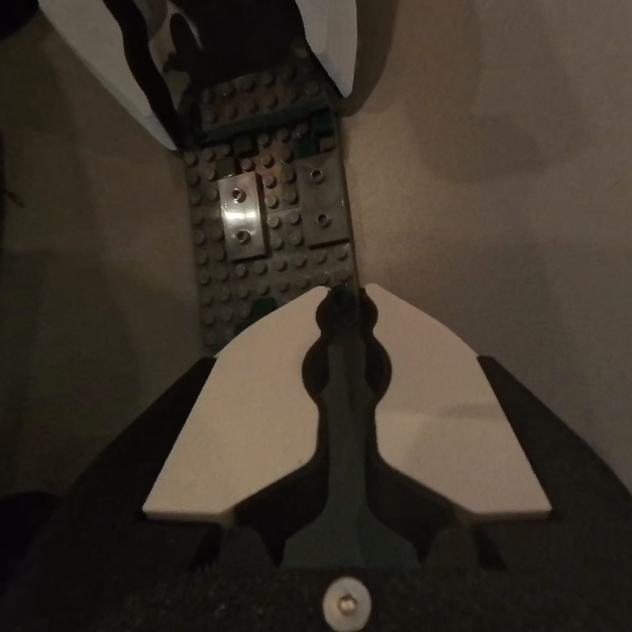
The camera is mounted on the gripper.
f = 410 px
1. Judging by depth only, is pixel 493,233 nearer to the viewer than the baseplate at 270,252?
Yes.
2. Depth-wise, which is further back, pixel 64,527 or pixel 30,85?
Comparing pixel 64,527 with pixel 30,85, the object at greater depth is pixel 30,85.
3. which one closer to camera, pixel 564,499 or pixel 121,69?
Of pixel 121,69 and pixel 564,499, the one nearer the lens is pixel 564,499.
